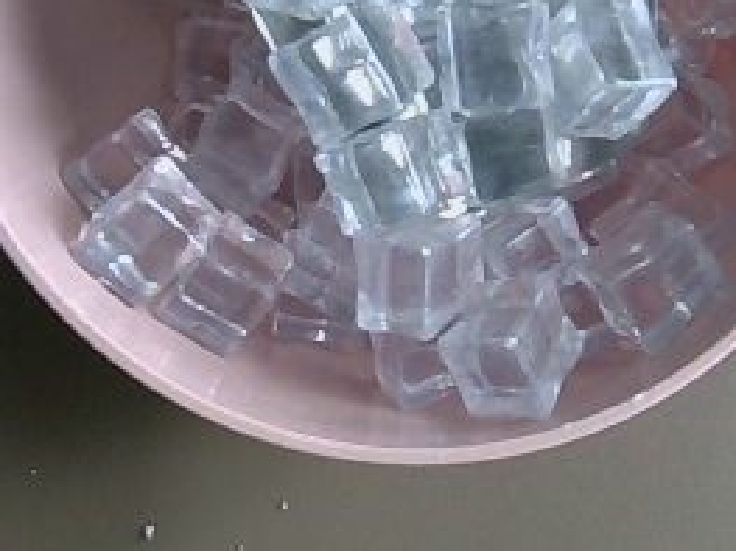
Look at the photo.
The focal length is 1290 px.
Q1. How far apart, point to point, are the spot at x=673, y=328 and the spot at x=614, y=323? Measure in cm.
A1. 1.3

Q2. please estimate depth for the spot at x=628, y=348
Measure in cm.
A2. 28.0

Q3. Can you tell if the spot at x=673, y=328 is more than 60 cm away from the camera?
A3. No

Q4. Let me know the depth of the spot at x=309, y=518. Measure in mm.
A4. 352

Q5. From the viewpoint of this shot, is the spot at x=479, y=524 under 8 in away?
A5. No

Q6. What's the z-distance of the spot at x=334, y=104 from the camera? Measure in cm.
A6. 27.3

